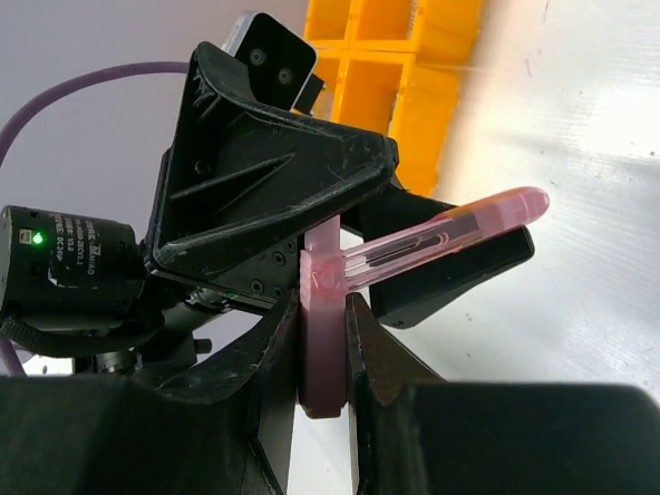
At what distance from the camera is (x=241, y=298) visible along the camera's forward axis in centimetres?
17.3

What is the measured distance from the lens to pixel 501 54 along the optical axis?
1.361ft

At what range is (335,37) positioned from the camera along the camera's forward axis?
0.597 metres

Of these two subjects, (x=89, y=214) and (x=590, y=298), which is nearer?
(x=590, y=298)

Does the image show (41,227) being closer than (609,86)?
Yes

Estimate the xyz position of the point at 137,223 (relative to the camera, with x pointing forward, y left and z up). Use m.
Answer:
(0.679, 0.296, 0.037)

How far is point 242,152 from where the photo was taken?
149 millimetres

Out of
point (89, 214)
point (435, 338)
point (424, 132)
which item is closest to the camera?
point (424, 132)

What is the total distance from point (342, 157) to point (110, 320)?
164 mm

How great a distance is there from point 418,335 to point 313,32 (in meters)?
0.418

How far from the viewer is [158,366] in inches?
10.29

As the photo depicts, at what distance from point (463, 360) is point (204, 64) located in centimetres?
40.2

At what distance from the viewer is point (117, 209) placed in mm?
659

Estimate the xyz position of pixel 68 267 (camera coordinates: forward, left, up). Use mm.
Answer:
(192, 114, -9)

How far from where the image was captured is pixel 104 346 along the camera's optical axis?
23.0 cm

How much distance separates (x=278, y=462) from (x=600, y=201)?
1.137 feet

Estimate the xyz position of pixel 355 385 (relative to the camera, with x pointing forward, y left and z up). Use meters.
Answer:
(0.073, -0.004, -0.023)

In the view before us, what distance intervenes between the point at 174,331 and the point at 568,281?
0.312 metres

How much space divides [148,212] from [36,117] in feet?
0.621

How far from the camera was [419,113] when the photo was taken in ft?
1.447

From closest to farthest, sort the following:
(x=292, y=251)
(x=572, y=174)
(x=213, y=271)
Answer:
(x=213, y=271), (x=292, y=251), (x=572, y=174)

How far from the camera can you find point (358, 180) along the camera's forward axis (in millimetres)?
108

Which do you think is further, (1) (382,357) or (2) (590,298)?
(2) (590,298)
